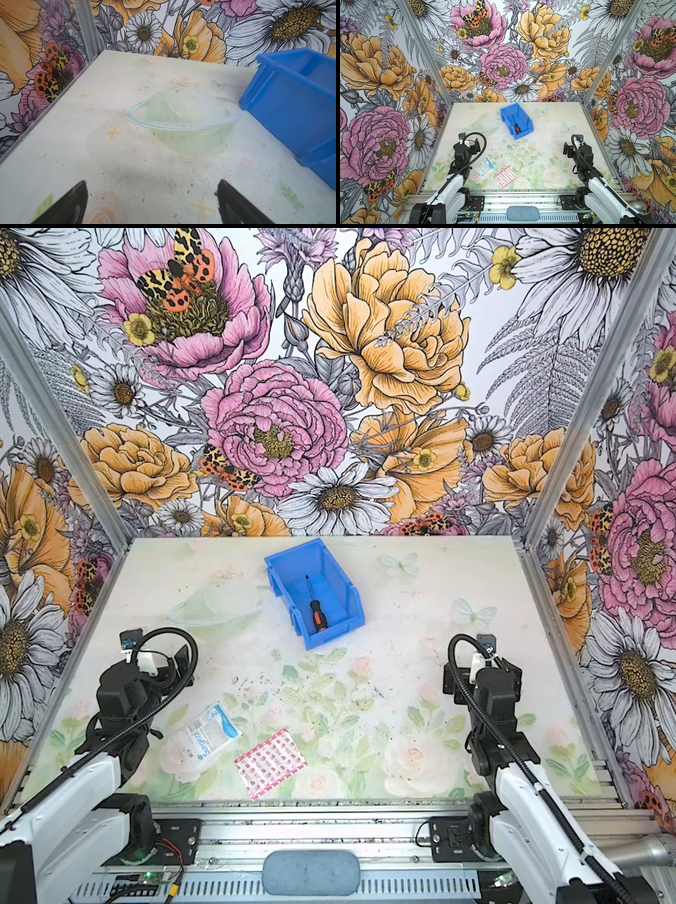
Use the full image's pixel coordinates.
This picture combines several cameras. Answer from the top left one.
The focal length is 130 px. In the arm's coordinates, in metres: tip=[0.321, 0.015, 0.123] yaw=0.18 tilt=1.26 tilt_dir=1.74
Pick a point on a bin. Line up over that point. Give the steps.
Bin: at (295, 114)
Spot straight below the gripper: (149, 221)
Error right in the picture: about 0.252 m
Error up in the picture: about 0.130 m
Picture right, in the arm's axes = (cos(yaw), sin(yaw)) = (cos(0.18), sin(0.18)) = (0.984, 0.179)
Picture up, in the arm's axes = (-sin(yaw), cos(yaw)) = (-0.179, 0.984)
Move = error right * picture right + error up * picture up = 0.252 * (0.984, 0.179) + 0.130 * (-0.179, 0.984) = (0.225, 0.173) m
Goal = tip + move = (0.321, 0.015) + (0.225, 0.173) = (0.546, 0.188) m
Length of the move = sqrt(0.225^2 + 0.173^2) = 0.284 m
Lined up before moving (within 0.02 m)? 0.284 >= 0.02, so no
